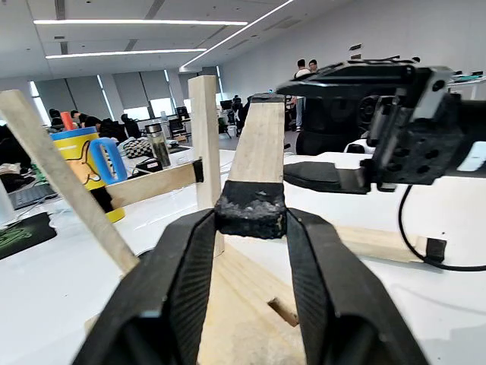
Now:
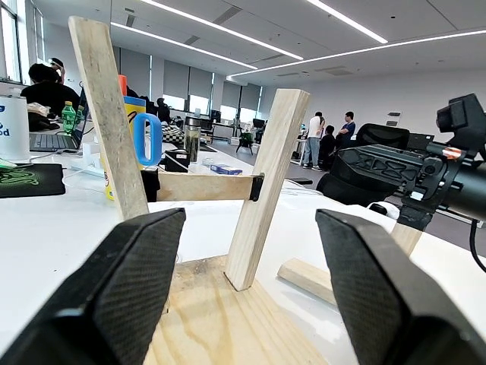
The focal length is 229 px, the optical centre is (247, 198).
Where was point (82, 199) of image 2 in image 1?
[75, 234]
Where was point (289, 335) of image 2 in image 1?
[256, 273]
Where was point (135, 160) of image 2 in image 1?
[81, 183]
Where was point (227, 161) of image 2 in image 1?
hidden
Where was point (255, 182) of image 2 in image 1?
[195, 166]
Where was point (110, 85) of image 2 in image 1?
[37, 134]
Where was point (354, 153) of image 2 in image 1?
moved
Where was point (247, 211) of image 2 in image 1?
[201, 192]
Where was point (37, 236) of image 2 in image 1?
[46, 274]
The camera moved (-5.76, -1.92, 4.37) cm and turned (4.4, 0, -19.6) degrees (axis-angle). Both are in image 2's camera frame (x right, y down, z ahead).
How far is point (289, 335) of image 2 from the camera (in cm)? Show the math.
Same point in image 1: (256, 273)
Lens distortion: small
Without the rotation = (256, 273) rotated by (-4.4, 0, 19.6) degrees = (227, 291)
Parallax in x = 227 - 289 = -62 px
Pixels from centre = 227 - 247 = -20 px
Depth = (focal length * move right - pixels from centre * move ahead) / parallax = (229 * (-5.76) - (-20) * 4.37) / (-62) = (-1319.04 - (-87.4)) / (-62) = -1231.64 / (-62) = 19.9 cm
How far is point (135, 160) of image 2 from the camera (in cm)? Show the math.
Same point in image 1: (81, 183)
Lens distortion: small
Without the rotation = (81, 183) rotated by (-4.4, 0, 19.6) degrees = (94, 146)
Parallax in x = 94 - 135 = -41 px
Pixels from centre = 94 - 247 = -153 px
Depth = (focal length * move right - pixels from centre * move ahead) / parallax = (229 * (-5.76) - (-153) * 4.37) / (-41) = (-1319.04 - (-668.61)) / (-41) = -650.43 / (-41) = 15.9 cm
